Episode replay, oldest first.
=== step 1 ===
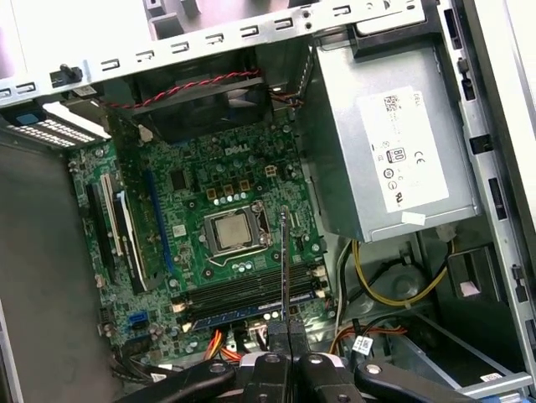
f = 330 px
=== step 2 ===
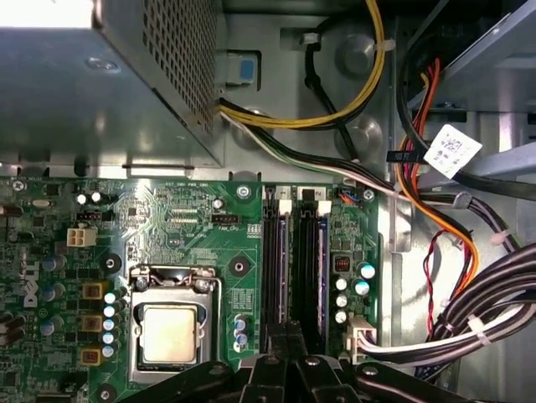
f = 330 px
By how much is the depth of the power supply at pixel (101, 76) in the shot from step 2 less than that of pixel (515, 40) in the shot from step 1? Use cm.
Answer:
12.9 centimeters
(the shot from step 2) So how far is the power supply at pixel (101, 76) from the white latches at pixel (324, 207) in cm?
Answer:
12.6 centimeters
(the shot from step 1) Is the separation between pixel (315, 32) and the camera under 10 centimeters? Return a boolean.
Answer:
false
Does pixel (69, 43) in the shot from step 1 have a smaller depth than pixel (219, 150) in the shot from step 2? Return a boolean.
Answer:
false
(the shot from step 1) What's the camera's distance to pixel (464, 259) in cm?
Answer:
21.7 centimeters
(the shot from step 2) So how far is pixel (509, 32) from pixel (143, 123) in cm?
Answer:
13.1 centimeters
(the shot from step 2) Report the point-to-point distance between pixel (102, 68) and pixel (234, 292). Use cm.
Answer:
14.5 centimeters
